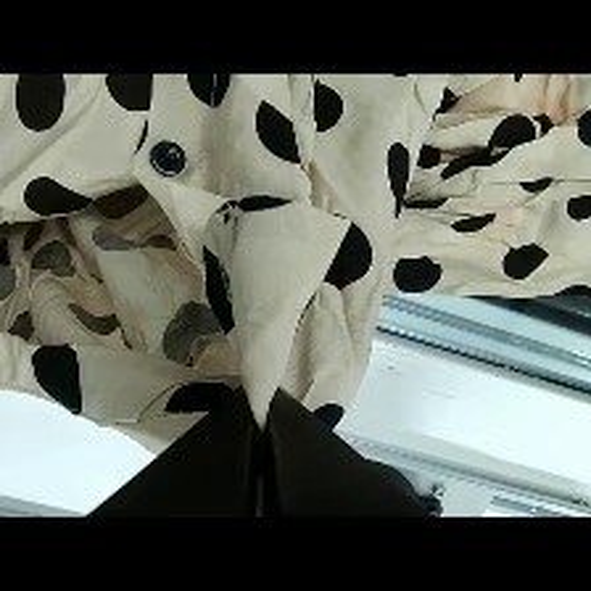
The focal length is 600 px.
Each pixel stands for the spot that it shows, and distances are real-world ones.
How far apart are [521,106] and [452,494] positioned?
0.310m

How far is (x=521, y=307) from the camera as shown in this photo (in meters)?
0.445

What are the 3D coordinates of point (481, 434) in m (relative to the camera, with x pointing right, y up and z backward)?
(0.180, -0.085, -0.485)

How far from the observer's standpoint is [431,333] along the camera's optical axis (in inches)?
17.54

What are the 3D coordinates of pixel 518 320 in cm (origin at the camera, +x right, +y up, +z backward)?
(19.4, 0.5, -44.9)

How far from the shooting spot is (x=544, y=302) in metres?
0.444

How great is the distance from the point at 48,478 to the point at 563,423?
40.1cm

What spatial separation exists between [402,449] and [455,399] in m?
0.059

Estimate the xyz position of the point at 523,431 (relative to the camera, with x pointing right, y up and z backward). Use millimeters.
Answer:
(215, -83, -487)

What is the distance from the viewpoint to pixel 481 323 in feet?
1.465

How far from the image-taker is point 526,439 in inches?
19.34

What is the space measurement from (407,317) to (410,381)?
0.053 m

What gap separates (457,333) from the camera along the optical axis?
448mm

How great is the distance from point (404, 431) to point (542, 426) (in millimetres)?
112

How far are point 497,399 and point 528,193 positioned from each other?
0.171m

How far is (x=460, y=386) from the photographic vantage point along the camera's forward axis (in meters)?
0.465

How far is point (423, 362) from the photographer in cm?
45.4

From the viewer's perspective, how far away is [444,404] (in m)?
0.471
